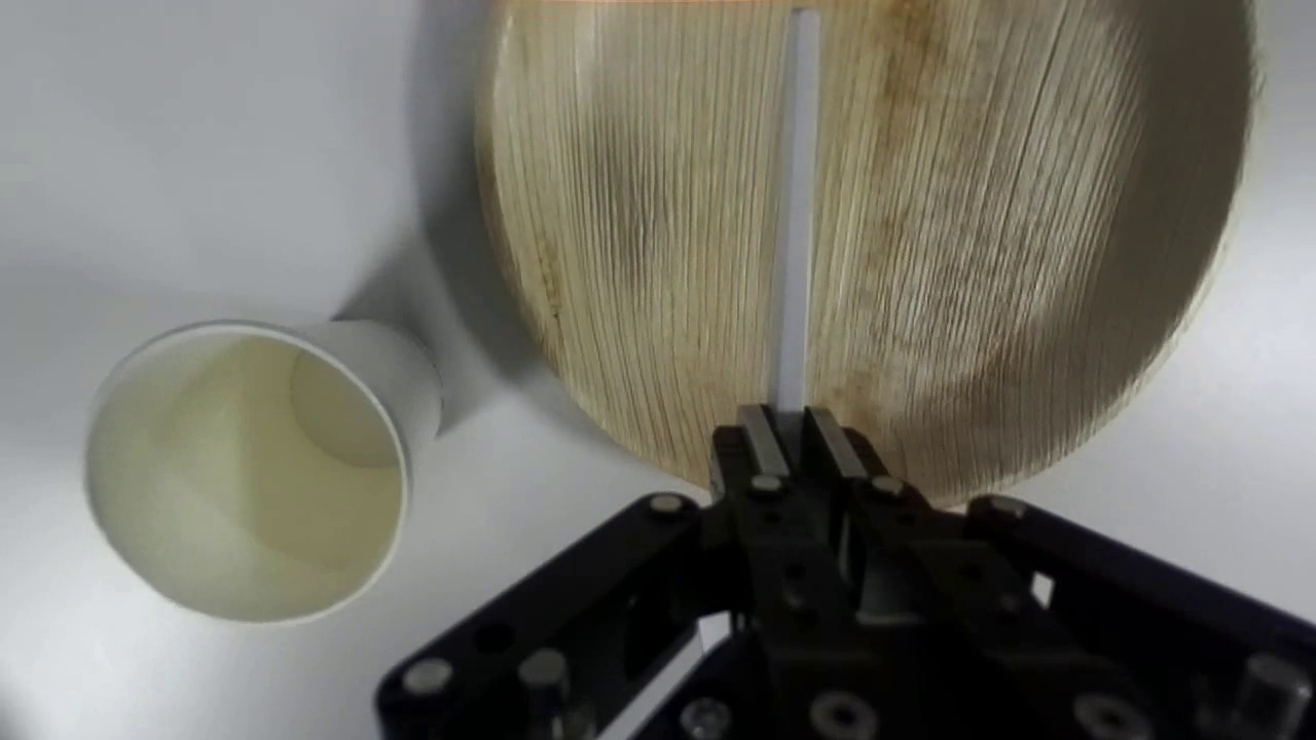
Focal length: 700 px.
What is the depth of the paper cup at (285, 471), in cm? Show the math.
Actual size: about 9.9 cm
Endpoints: (83, 471), (408, 471)
Apparent size = 408 - 83 = 325 px
Depth = focal length * actual size / apparent size = 700 * 9.9 / 325 = 21.3 cm
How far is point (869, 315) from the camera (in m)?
0.254
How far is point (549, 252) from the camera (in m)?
0.232
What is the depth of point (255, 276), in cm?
24.2
